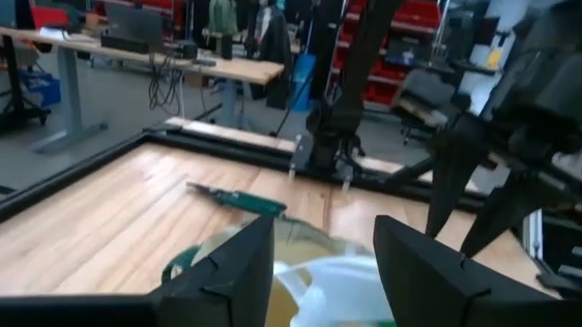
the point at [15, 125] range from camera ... 2.61 m
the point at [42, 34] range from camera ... 2.10 m
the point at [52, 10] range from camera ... 2.25 m
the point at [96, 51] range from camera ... 2.03 m
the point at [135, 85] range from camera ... 4.41 m
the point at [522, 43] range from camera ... 0.26 m
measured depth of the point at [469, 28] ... 4.03 m
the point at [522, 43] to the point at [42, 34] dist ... 2.61 m
